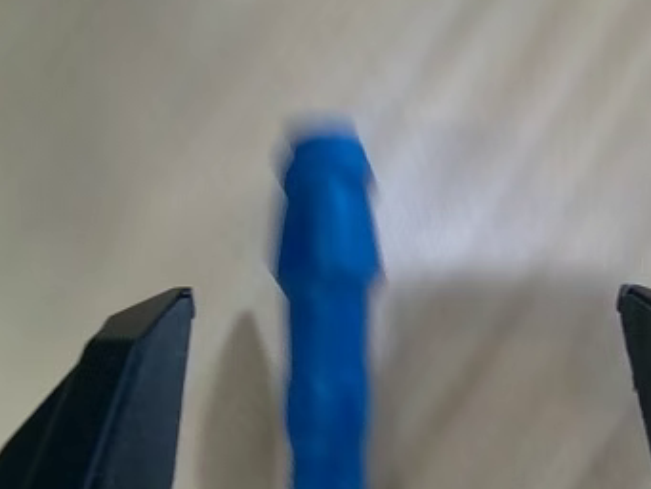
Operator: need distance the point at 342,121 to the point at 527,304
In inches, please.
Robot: 2 inches.
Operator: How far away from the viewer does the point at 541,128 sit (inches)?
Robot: 7 inches.
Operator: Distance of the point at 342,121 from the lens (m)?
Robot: 0.18 metres.
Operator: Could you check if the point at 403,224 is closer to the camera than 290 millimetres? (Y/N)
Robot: Y.
